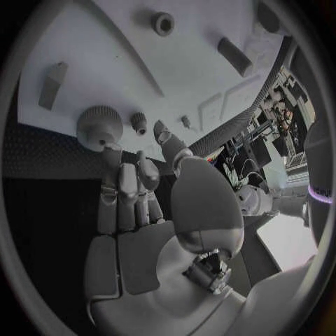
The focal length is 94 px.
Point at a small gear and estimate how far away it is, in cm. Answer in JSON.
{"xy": [138, 122], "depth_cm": 11.5}
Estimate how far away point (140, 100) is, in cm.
10.2
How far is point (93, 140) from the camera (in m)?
0.090
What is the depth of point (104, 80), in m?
0.063
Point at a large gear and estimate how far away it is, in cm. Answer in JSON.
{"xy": [100, 125], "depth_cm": 8.5}
